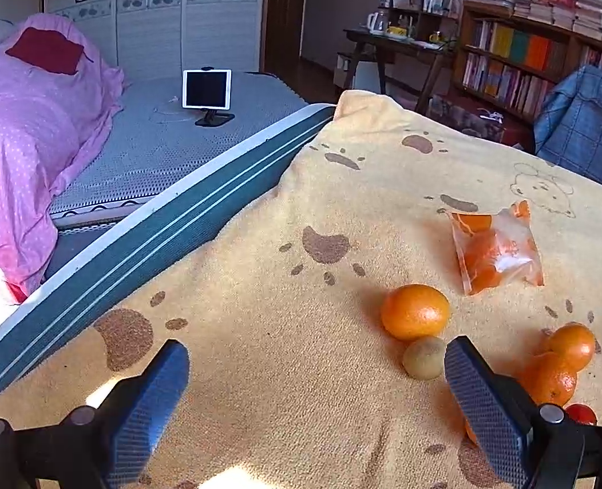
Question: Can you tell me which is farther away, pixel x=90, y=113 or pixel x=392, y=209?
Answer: pixel x=90, y=113

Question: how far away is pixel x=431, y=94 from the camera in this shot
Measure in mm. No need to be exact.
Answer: roughly 1906 mm

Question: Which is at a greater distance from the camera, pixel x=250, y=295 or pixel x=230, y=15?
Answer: pixel x=230, y=15

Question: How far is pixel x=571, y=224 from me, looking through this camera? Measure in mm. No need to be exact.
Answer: roughly 334 mm

